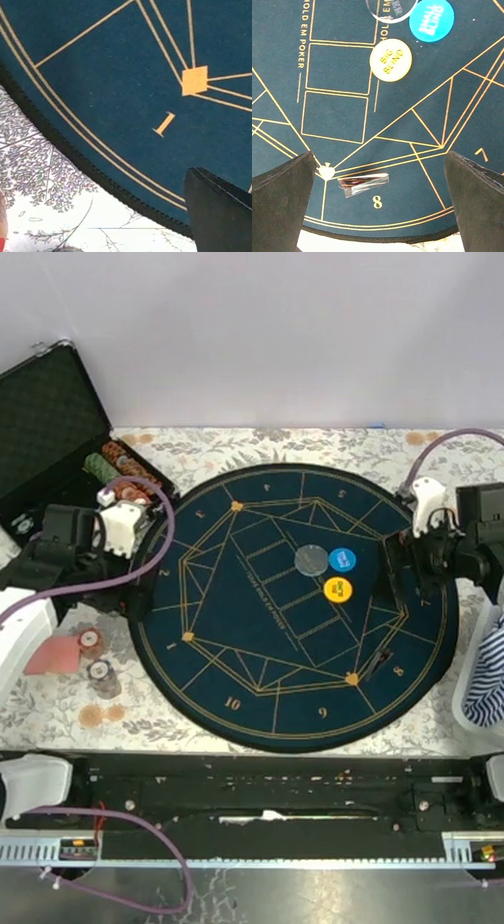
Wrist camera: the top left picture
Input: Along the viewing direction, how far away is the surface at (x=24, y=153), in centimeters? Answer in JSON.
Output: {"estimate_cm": 26.5}
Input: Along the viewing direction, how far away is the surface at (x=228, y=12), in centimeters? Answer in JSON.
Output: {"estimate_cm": 26.1}
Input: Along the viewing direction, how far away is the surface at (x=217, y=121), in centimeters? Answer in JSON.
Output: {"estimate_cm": 27.5}
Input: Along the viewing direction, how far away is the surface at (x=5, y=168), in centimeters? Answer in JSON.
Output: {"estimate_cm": 26.6}
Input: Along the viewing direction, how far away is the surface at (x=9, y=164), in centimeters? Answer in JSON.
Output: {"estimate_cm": 26.5}
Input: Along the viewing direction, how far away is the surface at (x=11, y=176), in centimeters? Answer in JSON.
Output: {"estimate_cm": 26.7}
